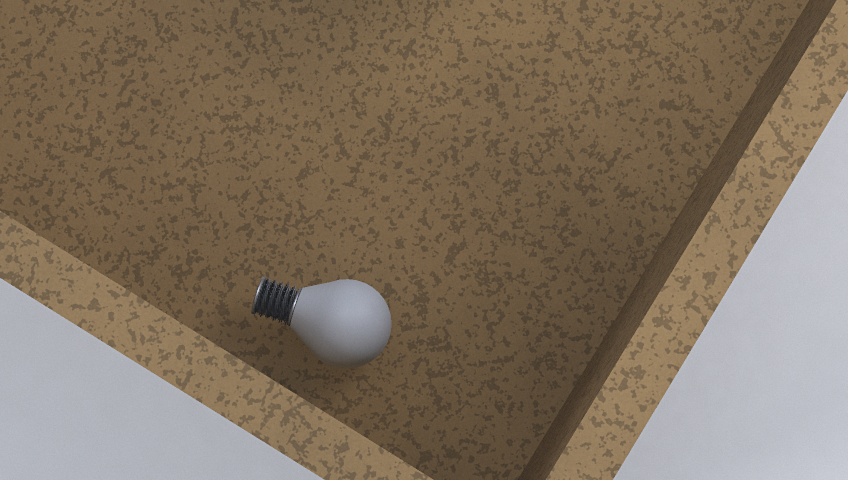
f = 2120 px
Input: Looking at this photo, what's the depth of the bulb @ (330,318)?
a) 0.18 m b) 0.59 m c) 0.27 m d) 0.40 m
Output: b)
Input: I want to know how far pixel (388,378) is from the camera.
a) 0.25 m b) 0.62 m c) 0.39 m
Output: b)
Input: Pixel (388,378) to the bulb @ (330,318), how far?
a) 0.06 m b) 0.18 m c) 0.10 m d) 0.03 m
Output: d)
